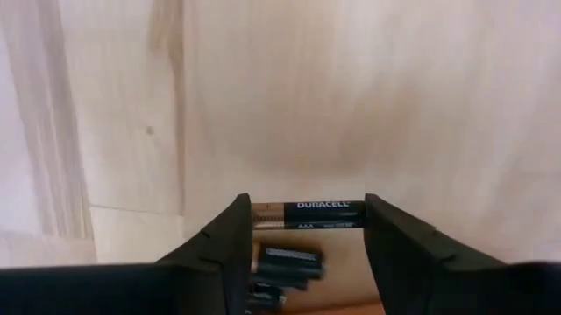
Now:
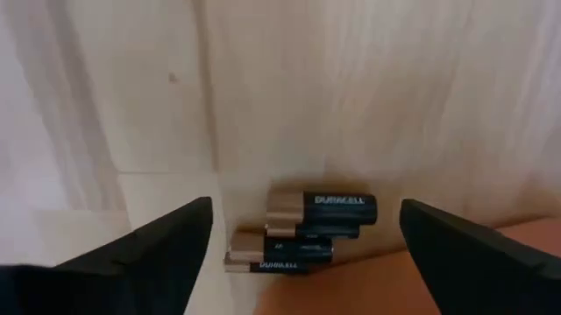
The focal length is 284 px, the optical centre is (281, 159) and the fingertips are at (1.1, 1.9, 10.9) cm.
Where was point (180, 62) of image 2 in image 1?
[156, 118]
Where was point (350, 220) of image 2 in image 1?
[299, 273]
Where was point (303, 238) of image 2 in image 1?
[257, 286]
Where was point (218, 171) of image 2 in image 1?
[184, 215]
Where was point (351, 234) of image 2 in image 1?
[300, 287]
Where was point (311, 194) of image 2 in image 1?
[267, 246]
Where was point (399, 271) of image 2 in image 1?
out of view
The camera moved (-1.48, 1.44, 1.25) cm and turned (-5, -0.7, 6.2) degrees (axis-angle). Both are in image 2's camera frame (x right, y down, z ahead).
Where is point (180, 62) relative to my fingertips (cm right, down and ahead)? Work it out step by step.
Same point in image 1: (156, 118)
Lens distortion: small
With the camera's turn undone = (156, 118) rotated by (5, 0.7, -6.2) degrees = (153, 106)
Disparity in y = 106 - 62 = 44 px
Pixels from centre = 106 - 159 = -53 px
Depth = (focal length * move down - pixels from centre * move ahead) / disparity = (284 * 1.44 - (-53) * 1.25) / 44 = (408.96 - (-66.25)) / 44 = 475.21 / 44 = 10.8 cm
Right of the camera = (x - centre x) * depth / focal length = (180 - 281) * 10.8 / 284 = -3.8 cm
Down from the camera = (y - centre y) * depth / focal length = (62 - 159) * 10.8 / 284 = -3.7 cm
Offset = (right, down, depth) - fingertips = (-3.8, -3.7, 10.8) - (1.1, 1.9, 10.9) = (-4.9, -5.6, -0.1) cm
Is that point where the fingertips would close? no
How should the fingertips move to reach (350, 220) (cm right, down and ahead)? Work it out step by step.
Same point in image 1: (299, 273)
Lens distortion: small
With the camera's turn undone = (299, 273) rotated by (5, 0.7, -6.2) degrees = (312, 243)
Disparity in x = 312 - 350 = -38 px
Pixels from centre = 312 - 281 = 31 px
Depth = (focal length * move right - pixels from centre * move ahead) / disparity = (284 * (-1.48) - 31 * 1.25) / (-38) = (-420.32 - 38.75) / (-38) = -459.07 / (-38) = 12.1 cm
Right of the camera = (x - centre x) * depth / focal length = (350 - 281) * 12.1 / 284 = 2.9 cm
Down from the camera = (y - centre y) * depth / focal length = (220 - 159) * 12.1 / 284 = 2.6 cm
Offset = (right, down, depth) - fingertips = (2.9, 2.6, 12.1) - (1.1, 1.9, 10.9) = (1.8, 0.7, 1.2) cm
Is that point where the fingertips would close? maybe
